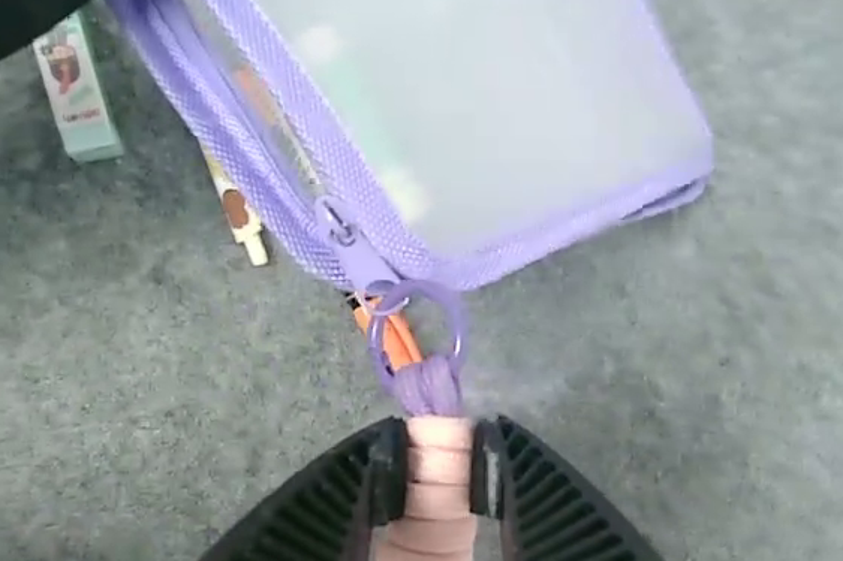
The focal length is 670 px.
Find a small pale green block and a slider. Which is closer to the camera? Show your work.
Small pale green block: at (77, 75), depth ≈ 23.2 cm
Slider: at (345, 243), depth ≈ 18.4 cm
Depths: 18.4 < 23.2
Answer: slider
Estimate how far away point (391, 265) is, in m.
0.19
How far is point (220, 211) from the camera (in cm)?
25.8
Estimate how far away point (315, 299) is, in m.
0.27
